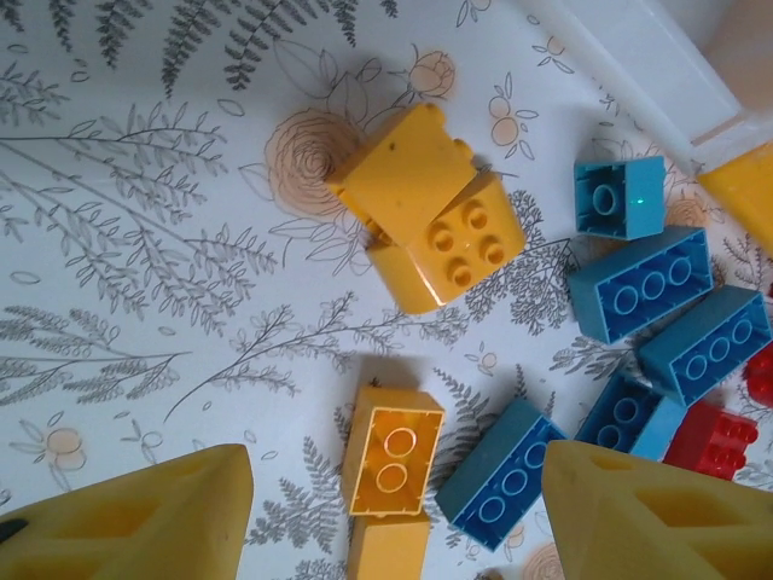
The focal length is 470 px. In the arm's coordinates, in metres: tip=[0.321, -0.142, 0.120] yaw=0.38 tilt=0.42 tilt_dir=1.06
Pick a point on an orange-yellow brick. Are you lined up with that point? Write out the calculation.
Orange-yellow brick: pixel (395, 423)
Going straight down, the gripper lands at: (312, 330)
Gap right in the picture ≈ 0.028 m
Gap up in the picture ≈ -0.036 m
Picture right, in the arm's axes = (cos(yaw), sin(yaw)) = (cos(0.38), sin(0.38)) = (0.929, 0.371)
Picture up, in the arm's axes = (-sin(yaw), cos(yaw)) = (-0.371, 0.929)
Move = gap right · picture right + gap up · picture up = 0.028 · (0.929, 0.371) + (-0.036) · (-0.371, 0.929) = (0.039, -0.023) m
New position = tip + move = (0.321, -0.142) + (0.039, -0.023) = (0.360, -0.165) m
Distance to move = √(0.039² + (-0.023)²) = 0.045 m
Lined up (within 0.02 m)? 0.045 ≥ 0.02, so no
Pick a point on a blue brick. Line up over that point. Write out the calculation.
Blue brick: pixel (629, 289)
Going straight down, the gripper lands at: (312, 330)
Gap right in the picture ≈ 0.140 m
Gap up in the picture ≈ 0.010 m
Picture right, in the arm's axes = (cos(yaw), sin(yaw)) = (cos(0.38), sin(0.38)) = (0.929, 0.371)
Picture up, in the arm's axes = (-sin(yaw), cos(yaw)) = (-0.371, 0.929)
Move = gap right · picture right + gap up · picture up = 0.140 · (0.929, 0.371) + 0.010 · (-0.371, 0.929) = (0.126, 0.061) m
New position = tip + move = (0.321, -0.142) + (0.126, 0.061) = (0.447, -0.081) m
Distance to move = √(0.126² + 0.061²) = 0.140 m
Already lined up (within 0.02 m)? 0.140 ≥ 0.02, so no
